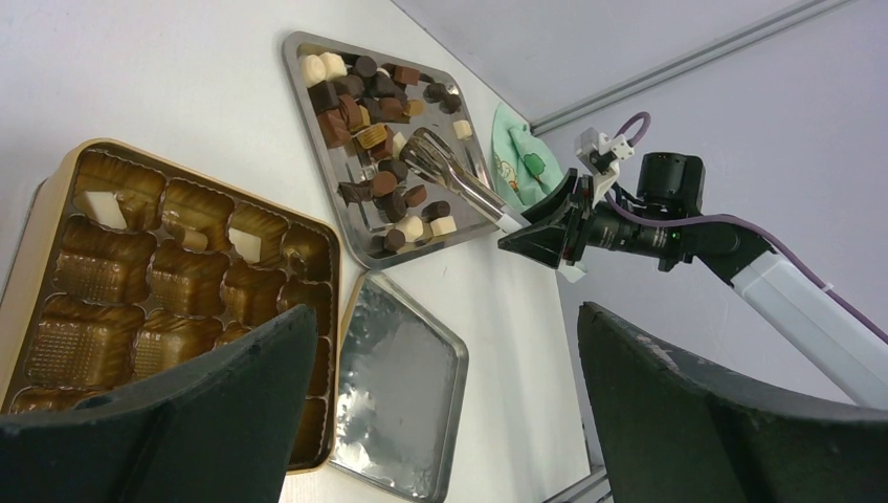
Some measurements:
The gripper backs away from the dark chocolate near (322, 91) by moving to the right.
To line the silver tray near (347, 165) up with the gripper, the robot's other arm would have to move it in this image to the right.
